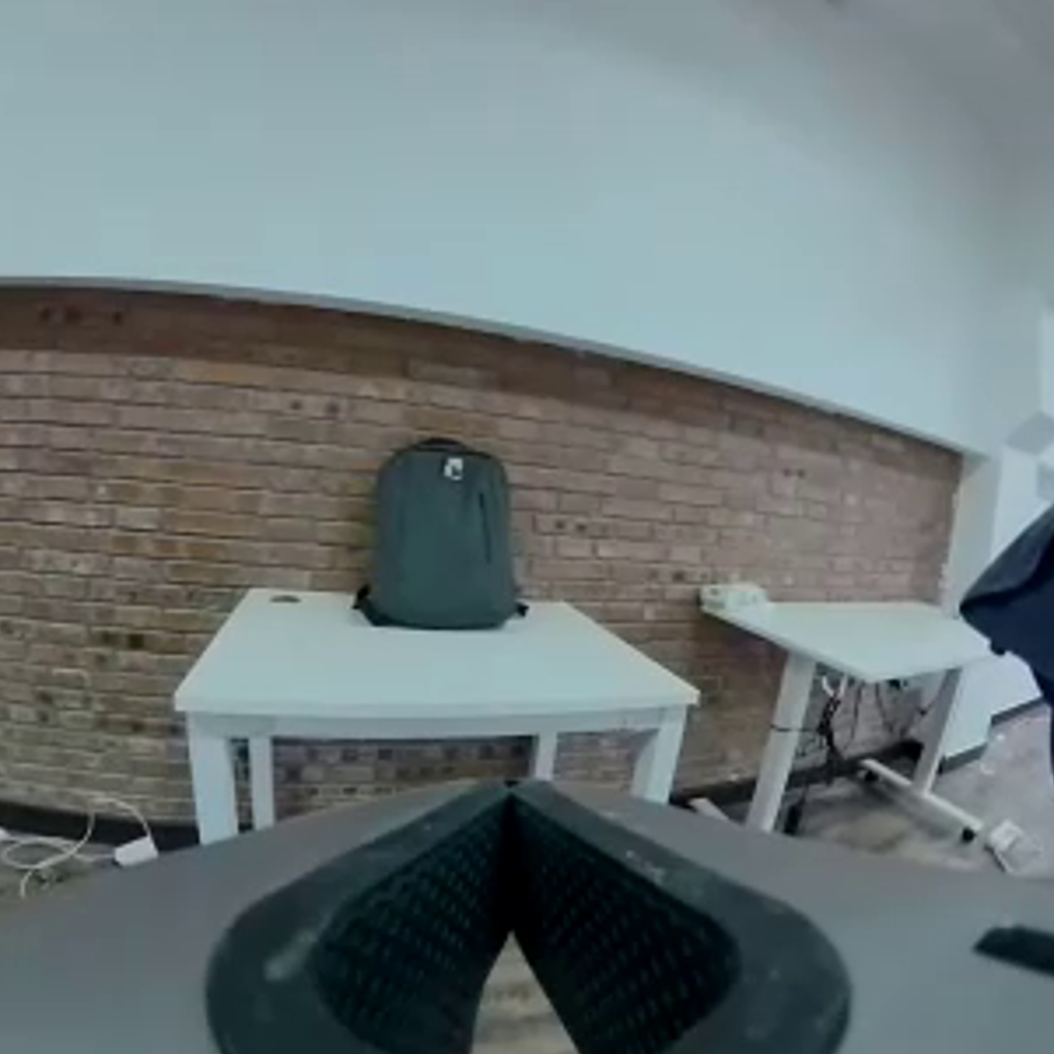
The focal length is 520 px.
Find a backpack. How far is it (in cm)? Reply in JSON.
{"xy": [442, 569], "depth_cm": 100.9}
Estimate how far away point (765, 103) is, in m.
1.202
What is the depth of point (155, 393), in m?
1.072
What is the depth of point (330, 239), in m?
0.996
